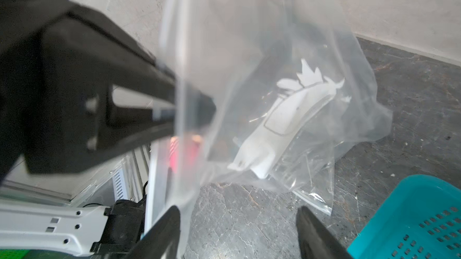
* **gripper lateral delta to the basket at (432, 228):** right by 273 mm
* **fingertip approach offset of the basket at (432, 228):** 96 mm
* **the basket at (432, 228) above/below tool axis (wrist cam):** down by 163 mm
